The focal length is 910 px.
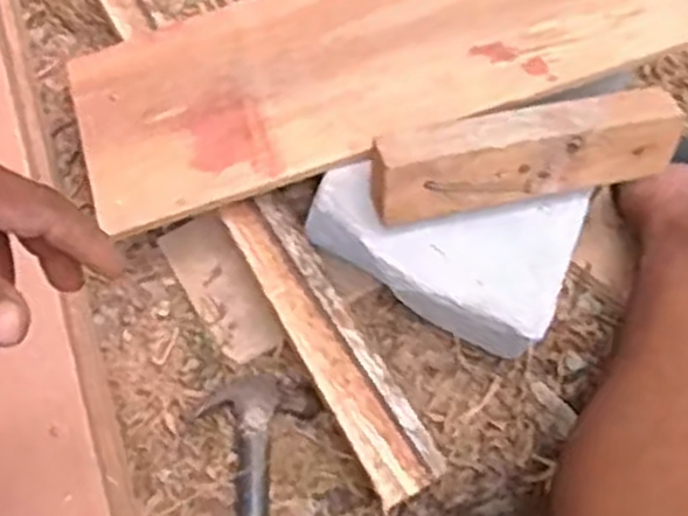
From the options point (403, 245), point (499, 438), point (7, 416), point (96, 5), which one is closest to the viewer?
point (7, 416)

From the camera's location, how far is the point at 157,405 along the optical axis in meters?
0.77

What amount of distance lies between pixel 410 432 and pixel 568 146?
24.8 centimetres

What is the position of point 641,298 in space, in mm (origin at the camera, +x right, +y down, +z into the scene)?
(227, 30, 741)

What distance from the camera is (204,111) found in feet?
2.48

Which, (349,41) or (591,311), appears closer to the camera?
(349,41)

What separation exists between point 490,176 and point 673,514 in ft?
0.84

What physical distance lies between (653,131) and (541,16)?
13.1 cm

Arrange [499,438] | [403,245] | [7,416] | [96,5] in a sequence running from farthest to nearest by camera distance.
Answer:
[96,5], [499,438], [403,245], [7,416]

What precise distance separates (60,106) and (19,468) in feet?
1.24

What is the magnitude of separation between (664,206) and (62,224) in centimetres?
59.1

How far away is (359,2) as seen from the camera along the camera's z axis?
2.555ft

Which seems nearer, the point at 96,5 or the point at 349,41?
the point at 349,41

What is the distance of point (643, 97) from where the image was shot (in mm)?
727

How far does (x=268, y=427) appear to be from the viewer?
757mm

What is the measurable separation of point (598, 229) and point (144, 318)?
0.41 meters

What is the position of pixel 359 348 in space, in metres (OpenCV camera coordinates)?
(0.011, 0.071, 0.735)

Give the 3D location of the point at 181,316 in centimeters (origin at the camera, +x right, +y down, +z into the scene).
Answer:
(-14.3, 5.2, 79.3)

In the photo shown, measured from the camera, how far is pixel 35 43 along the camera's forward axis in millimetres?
858

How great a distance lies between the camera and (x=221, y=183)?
0.73 m

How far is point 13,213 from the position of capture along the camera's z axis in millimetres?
317

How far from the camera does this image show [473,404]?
2.623 feet

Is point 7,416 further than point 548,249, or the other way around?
point 548,249
